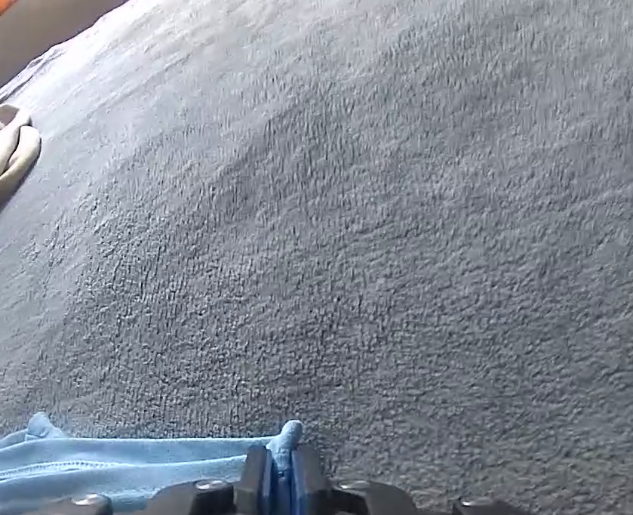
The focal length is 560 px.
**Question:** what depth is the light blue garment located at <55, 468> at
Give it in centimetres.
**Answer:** Close to 17.5 centimeters.

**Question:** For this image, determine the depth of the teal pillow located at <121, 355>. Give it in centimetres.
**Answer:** I don't see the teal pillow anywhere in the frame.

